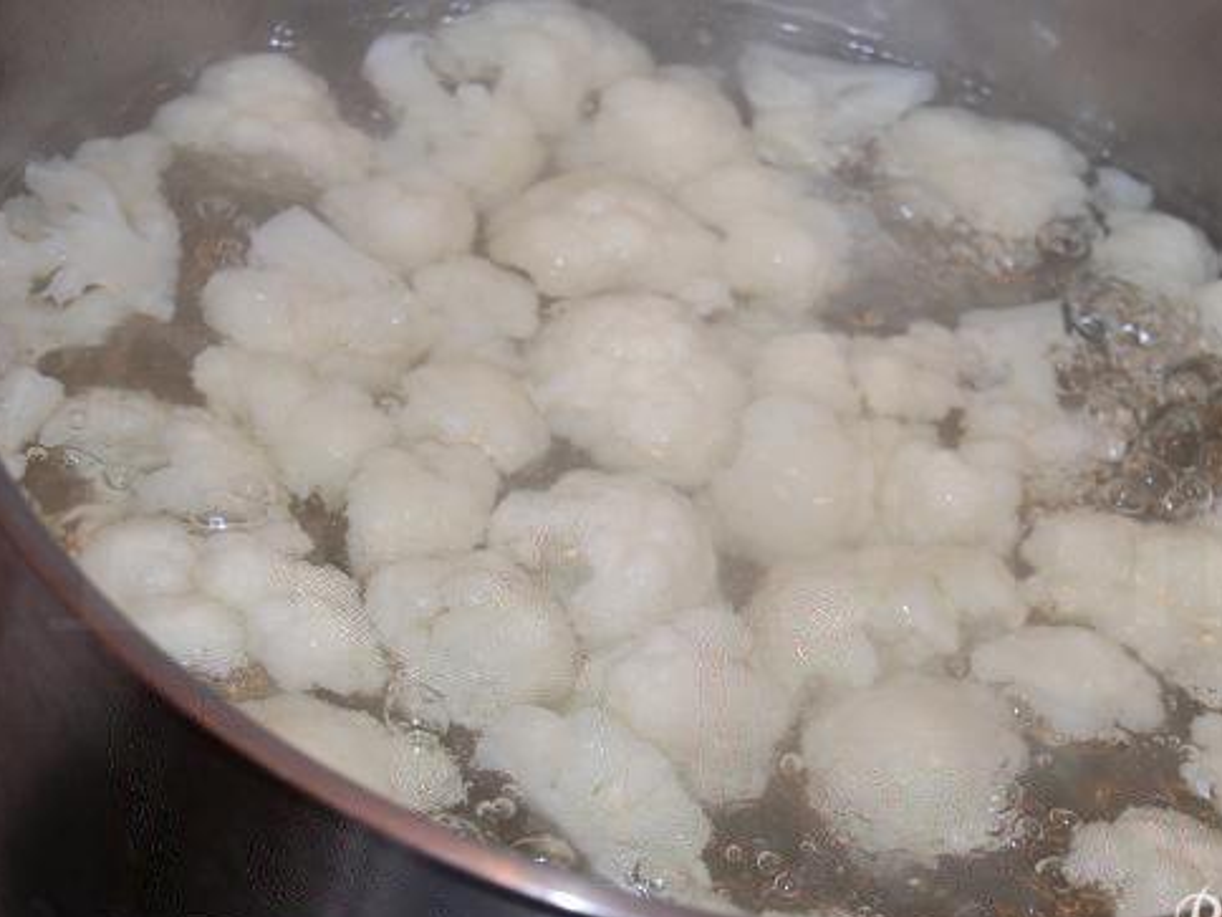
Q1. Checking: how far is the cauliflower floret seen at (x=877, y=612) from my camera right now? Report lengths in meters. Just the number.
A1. 0.452

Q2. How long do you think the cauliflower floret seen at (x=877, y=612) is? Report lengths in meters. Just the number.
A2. 0.047

